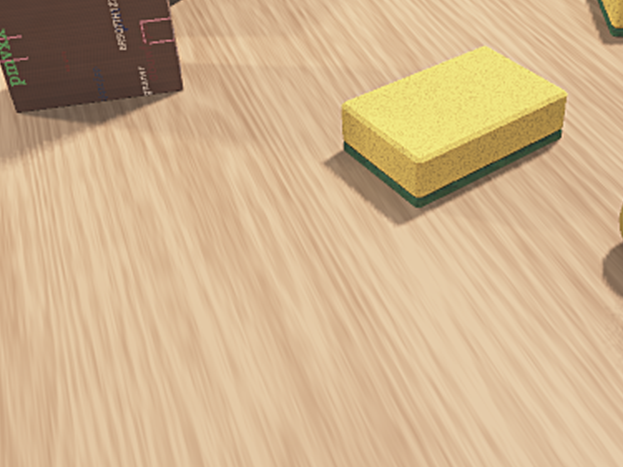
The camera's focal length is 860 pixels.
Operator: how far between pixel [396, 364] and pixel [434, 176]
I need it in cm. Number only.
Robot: 11.0
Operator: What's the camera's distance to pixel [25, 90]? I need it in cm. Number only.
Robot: 51.8
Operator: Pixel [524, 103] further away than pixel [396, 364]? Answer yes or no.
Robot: yes
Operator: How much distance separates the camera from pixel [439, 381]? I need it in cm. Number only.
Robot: 35.0
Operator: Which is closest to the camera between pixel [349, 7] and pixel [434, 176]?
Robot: pixel [434, 176]
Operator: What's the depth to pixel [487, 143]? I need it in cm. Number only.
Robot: 43.6
